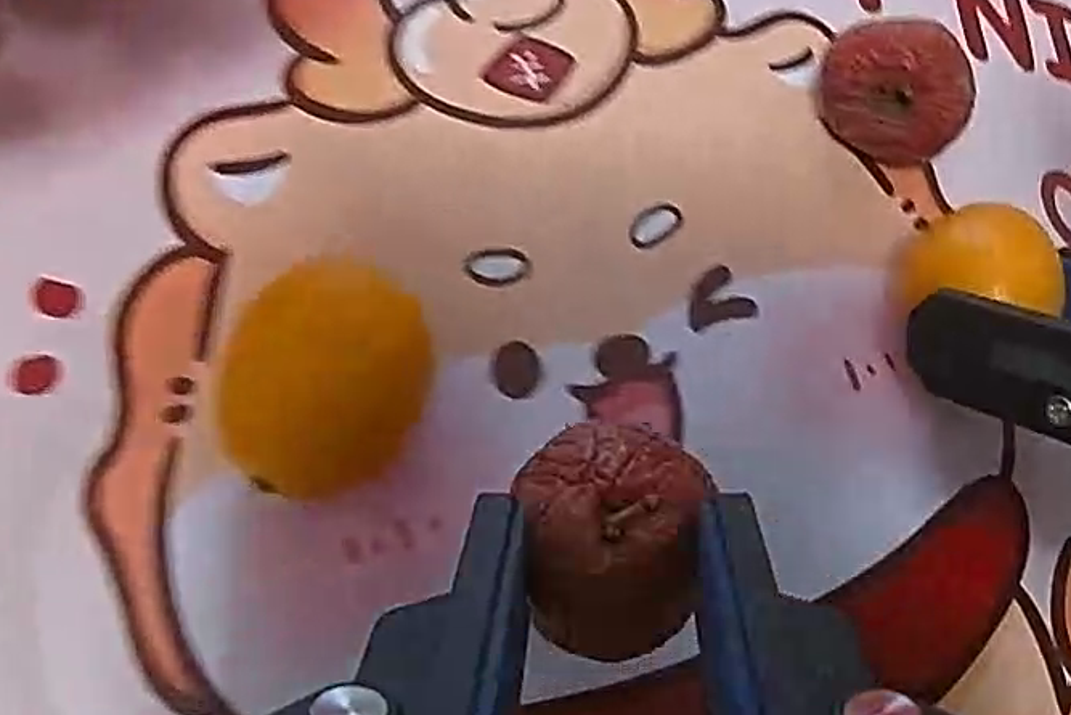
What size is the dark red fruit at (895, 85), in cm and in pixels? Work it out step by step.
Real size ≈ 3.1 cm
Opposite edges: (895, 20), (895, 166)
Size in the image = 166 − 20 = 146 px
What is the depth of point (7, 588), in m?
0.132
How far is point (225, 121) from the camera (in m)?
0.178
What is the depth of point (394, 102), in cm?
18.8
